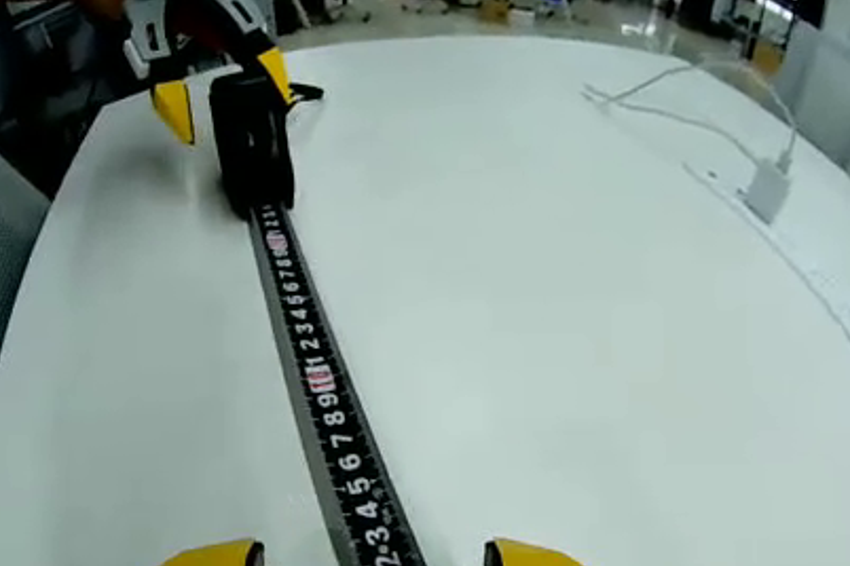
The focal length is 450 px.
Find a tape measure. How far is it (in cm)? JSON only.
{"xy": [379, 556], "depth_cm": 13.7}
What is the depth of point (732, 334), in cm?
19.4
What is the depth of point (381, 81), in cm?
41.8
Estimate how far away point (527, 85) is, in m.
0.391
